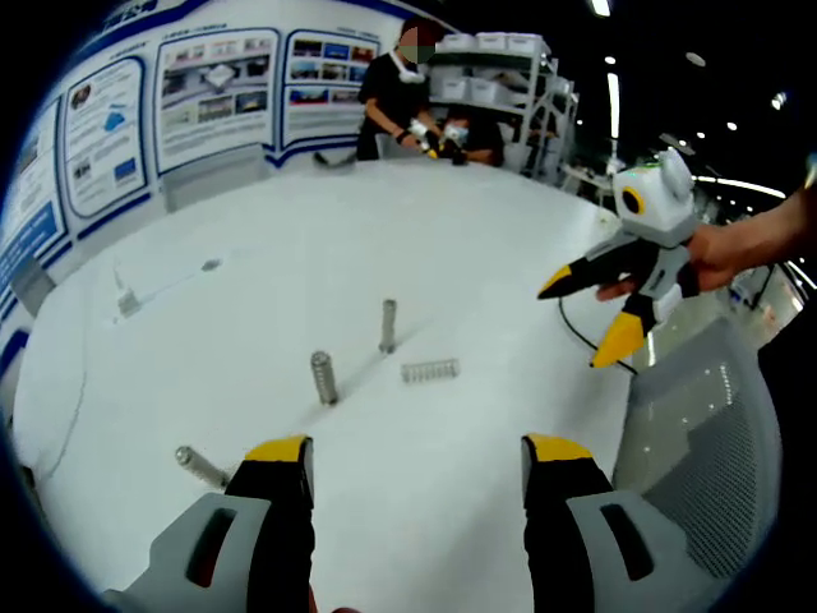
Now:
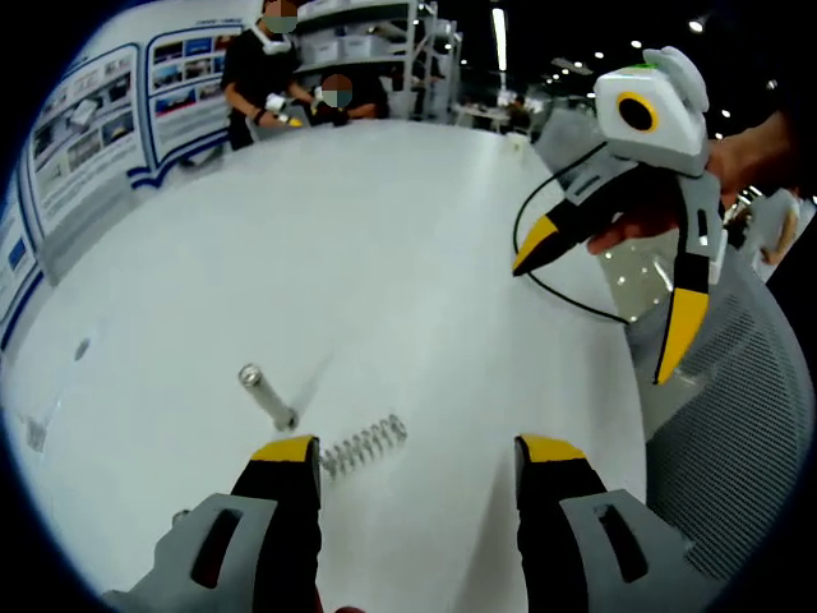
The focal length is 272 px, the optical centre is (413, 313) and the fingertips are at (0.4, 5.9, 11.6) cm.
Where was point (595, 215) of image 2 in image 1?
[602, 270]
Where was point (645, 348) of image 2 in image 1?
[639, 395]
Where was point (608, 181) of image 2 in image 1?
[615, 248]
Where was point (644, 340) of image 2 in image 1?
[641, 388]
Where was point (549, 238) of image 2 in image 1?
[564, 278]
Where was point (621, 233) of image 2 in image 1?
[620, 287]
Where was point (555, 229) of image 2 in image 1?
[570, 273]
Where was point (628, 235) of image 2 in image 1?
[626, 290]
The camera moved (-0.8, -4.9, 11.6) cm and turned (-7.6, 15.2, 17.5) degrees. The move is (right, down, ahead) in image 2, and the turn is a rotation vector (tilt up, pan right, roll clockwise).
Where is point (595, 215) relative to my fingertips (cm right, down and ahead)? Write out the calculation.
In image 1: (602, 270)
Lens distortion: too large to triangulate
Estimated depth ≈ 14.9 cm
Right of the camera ≈ 12.7 cm
Down from the camera ≈ -6.8 cm
From the fingertips = (right, down, depth) - fingertips = (12.7, -6.8, 14.9) - (0.4, 5.9, 11.6) = (12.3, -12.7, 3.3) cm
Between the fingers? no
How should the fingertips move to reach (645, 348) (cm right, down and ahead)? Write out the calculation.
In image 1: (639, 395)
Lens distortion: too large to triangulate
Estimated depth ≈ 19.4 cm
Right of the camera ≈ 22.9 cm
Down from the camera ≈ 3.5 cm
From the fingertips = (right, down, depth) - fingertips = (22.9, 3.5, 19.4) - (0.4, 5.9, 11.6) = (22.5, -2.4, 7.8) cm
Between the fingers? no
